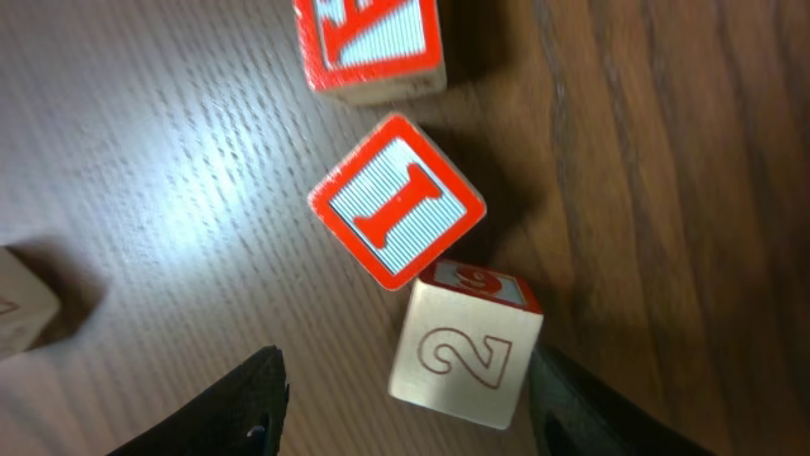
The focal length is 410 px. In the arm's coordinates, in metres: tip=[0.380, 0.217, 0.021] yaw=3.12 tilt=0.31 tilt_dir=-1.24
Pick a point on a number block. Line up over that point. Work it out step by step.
Number block: pixel (370, 39)
Where the gripper would land: (401, 371)
Error right in the image ≈ -0.007 m
Error up in the image ≈ 0.075 m
Image right, in the arm's axes = (cos(yaw), sin(yaw)) = (cos(3.12), sin(3.12)) = (-1.000, 0.022)
Image up, in the arm's axes = (-sin(yaw), cos(yaw)) = (-0.022, -1.000)
Move = error right × image right + error up × image up = -0.007 × (-1.000, 0.022) + 0.075 × (-0.022, -1.000) = (0.005, -0.075) m
Goal = tip + move = (0.380, 0.217) + (0.005, -0.075) = (0.385, 0.142) m
Distance to move = √(0.005² + (-0.075)²) = 0.075 m
Lined up before moving (within 0.02 m)? 0.075 ≥ 0.02, so no
